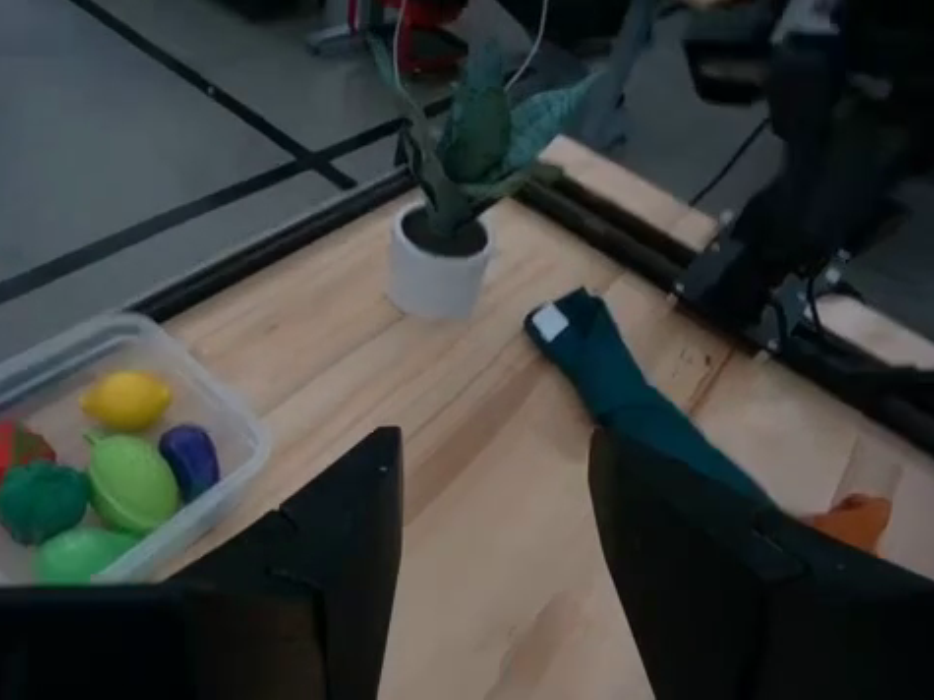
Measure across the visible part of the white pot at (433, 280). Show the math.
Real span ≈ 8.9 cm
Edges: (391, 250), (482, 279)
Span in the image = √((482 - 391)² + (279 - 250)²) = 96 px
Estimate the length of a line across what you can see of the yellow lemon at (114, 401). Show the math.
Real span ≈ 6.2 cm
Edges: (81, 401), (170, 401)
Span in the image = 170 - 81 = 89 px
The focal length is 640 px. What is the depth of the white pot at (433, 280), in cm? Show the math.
Depth = focal length × real span / span in the image = 640 × 8.9 / 96 = 59.3 cm
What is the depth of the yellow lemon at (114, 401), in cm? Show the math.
Depth = focal length × real span / span in the image = 640 × 6.2 / 89 = 44.6 cm
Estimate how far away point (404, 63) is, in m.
2.877
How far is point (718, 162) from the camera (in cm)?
297.5
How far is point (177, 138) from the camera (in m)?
2.249
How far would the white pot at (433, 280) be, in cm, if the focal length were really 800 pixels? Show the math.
Depth = focal length × real span / span in the image = 800 × 8.9 / 96 = 74.2 cm
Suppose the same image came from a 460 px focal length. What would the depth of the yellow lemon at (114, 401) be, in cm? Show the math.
Depth = focal length × real span / span in the image = 460 × 6.2 / 89 = 32.0 cm
